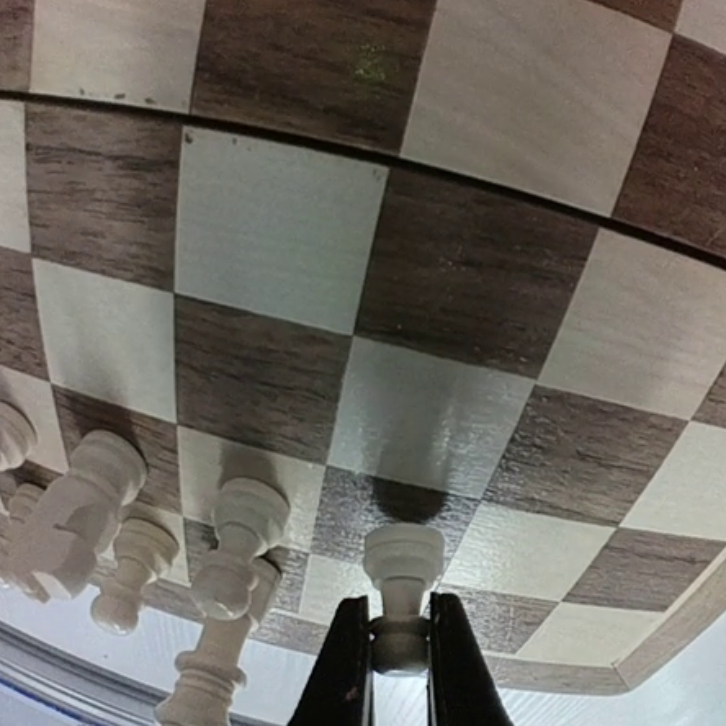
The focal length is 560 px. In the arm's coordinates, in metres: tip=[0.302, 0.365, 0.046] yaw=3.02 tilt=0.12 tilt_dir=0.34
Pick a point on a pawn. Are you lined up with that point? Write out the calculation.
Pawn: at (146, 550)
Where the gripper would land: (401, 620)
Offset right in the picture ≈ -0.062 m
Offset up in the picture ≈ -0.010 m (measured parallel to the ground, though from here the point appears above the landing spot)
Picture right, in the arm's axes = (cos(yaw), sin(yaw)) = (cos(3.02), sin(3.02)) = (-0.993, 0.121)
Picture up, in the arm's axes = (-sin(yaw), cos(yaw)) = (-0.121, -0.993)
Move = offset right × picture right + offset up × picture up = -0.062 × (-0.993, 0.121) + (-0.010) × (-0.121, -0.993) = (0.063, 0.002) m
New position = tip + move = (0.302, 0.365) + (0.063, 0.002) = (0.365, 0.367) m
Length of the move = √(0.063² + 0.002²) = 0.063 m
Lined up (within 0.02 m)? 0.063 ≥ 0.02, so no
